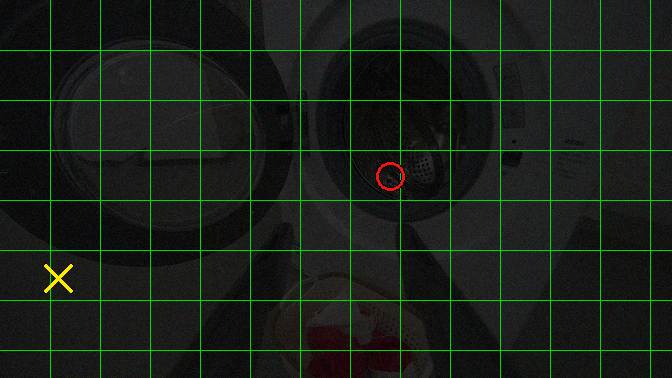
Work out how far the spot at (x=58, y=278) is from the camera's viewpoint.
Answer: 80.2 cm.
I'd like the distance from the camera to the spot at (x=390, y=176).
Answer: 86.6 cm.
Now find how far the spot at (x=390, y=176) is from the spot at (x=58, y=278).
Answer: 113.7 cm.
